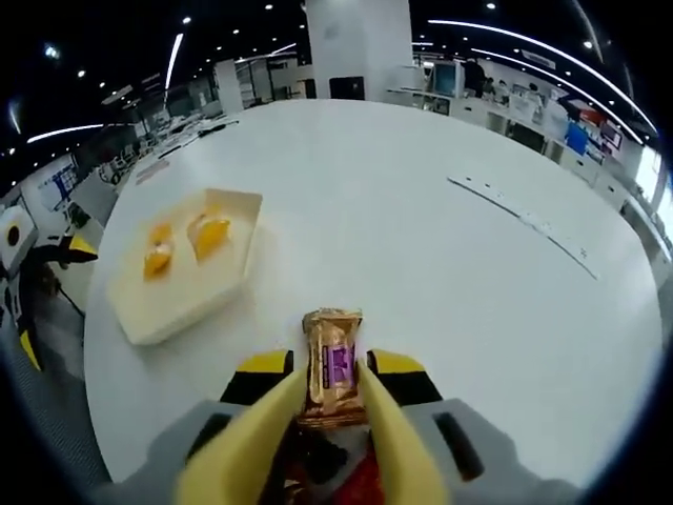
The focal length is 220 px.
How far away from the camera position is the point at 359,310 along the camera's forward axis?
6.42 inches

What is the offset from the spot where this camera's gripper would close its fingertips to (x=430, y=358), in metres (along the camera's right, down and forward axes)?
(0.056, 0.016, 0.003)

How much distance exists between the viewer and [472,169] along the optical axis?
0.322 metres

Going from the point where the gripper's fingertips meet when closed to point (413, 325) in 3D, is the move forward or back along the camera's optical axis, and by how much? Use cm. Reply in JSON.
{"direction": "forward", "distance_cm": 2.2}

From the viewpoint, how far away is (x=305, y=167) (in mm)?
349

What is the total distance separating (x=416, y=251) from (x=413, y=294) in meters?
0.048

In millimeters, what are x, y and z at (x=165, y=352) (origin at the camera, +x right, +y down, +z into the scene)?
(-147, 86, 140)

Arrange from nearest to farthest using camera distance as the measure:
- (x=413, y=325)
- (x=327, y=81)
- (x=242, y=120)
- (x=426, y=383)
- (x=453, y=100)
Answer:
(x=426, y=383), (x=413, y=325), (x=242, y=120), (x=453, y=100), (x=327, y=81)

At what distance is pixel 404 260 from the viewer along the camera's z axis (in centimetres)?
19.4

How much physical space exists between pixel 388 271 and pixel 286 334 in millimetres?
98

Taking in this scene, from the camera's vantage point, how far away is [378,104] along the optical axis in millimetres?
832

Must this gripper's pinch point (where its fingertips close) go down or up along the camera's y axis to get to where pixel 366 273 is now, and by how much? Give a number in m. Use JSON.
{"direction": "up", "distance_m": 0.040}

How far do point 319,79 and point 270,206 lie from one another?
3.273 metres

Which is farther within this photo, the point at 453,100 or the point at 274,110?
the point at 453,100

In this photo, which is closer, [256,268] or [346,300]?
[346,300]

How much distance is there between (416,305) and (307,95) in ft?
12.306

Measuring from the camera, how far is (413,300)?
0.540 ft

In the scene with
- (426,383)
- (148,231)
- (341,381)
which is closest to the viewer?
(426,383)

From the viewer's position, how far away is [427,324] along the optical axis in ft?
0.487

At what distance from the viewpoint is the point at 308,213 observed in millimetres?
256

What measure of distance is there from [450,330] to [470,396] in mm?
53

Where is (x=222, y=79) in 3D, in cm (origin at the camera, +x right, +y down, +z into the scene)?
(-286.1, -456.2, 385.0)

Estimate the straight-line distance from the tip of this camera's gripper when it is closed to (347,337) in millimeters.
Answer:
6

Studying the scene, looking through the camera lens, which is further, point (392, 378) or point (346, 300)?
point (346, 300)

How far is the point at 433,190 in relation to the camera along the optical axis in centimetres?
27.3

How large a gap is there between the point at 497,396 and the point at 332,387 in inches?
4.70

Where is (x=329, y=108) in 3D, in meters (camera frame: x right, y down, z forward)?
(-0.013, -0.618, 0.792)
